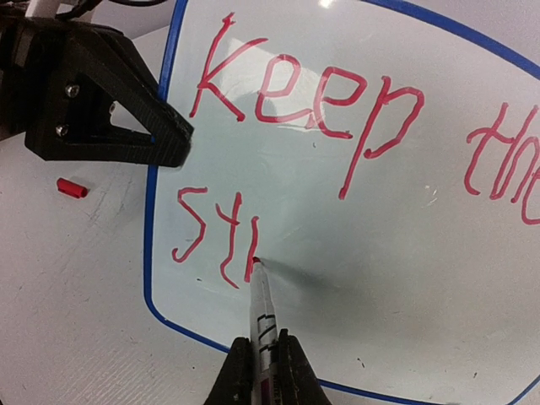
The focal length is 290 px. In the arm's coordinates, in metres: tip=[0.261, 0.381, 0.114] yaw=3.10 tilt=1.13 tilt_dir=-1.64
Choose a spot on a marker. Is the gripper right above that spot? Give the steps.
Marker: at (263, 308)
Going straight down, the gripper lands at: (269, 351)
Error right in the picture ≈ -0.002 m
Error up in the picture ≈ 0.018 m
Picture right, in the arm's axes = (cos(yaw), sin(yaw)) = (cos(3.10), sin(3.10)) = (-0.999, 0.042)
Picture up, in the arm's axes = (-sin(yaw), cos(yaw)) = (-0.042, -0.999)
Move = error right * picture right + error up * picture up = -0.002 * (-0.999, 0.042) + 0.018 * (-0.042, -0.999) = (0.001, -0.018) m
Target = tip + move = (0.261, 0.381) + (0.001, -0.018) = (0.262, 0.363) m
Length of the move = sqrt(0.001^2 + (-0.018)^2) = 0.018 m
Lined up (within 0.02 m)? 0.018 < 0.02, so yes
